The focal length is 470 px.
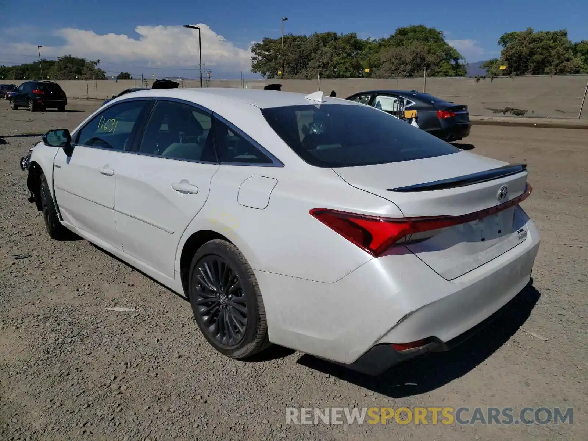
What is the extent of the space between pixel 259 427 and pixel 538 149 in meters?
11.9

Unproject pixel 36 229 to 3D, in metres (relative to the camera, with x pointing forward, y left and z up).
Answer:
(5.43, 3.00, -0.11)

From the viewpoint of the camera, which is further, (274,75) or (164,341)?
(274,75)

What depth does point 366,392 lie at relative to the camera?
264cm

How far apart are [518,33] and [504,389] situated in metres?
57.4

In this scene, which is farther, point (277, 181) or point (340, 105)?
point (340, 105)

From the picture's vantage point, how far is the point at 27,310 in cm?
352

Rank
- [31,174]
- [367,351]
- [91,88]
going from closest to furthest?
[367,351] < [31,174] < [91,88]

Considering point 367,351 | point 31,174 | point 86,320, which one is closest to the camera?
point 367,351

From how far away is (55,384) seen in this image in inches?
105

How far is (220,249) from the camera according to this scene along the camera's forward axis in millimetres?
2748

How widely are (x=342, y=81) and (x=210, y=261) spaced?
110 ft

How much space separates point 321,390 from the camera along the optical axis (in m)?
2.66

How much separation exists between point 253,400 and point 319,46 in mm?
65088

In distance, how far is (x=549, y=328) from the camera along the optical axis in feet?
10.7

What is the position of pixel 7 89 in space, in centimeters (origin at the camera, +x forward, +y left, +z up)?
(4103, 2525, 1153)

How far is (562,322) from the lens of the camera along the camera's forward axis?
11.0 feet

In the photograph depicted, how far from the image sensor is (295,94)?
3.76 metres

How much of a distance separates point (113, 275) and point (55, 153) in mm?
1441

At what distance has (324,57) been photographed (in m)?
60.7

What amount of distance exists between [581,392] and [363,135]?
1974mm

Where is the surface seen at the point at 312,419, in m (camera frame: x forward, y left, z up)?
(2.43, -0.10, -1.04)

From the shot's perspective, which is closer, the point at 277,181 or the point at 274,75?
the point at 277,181
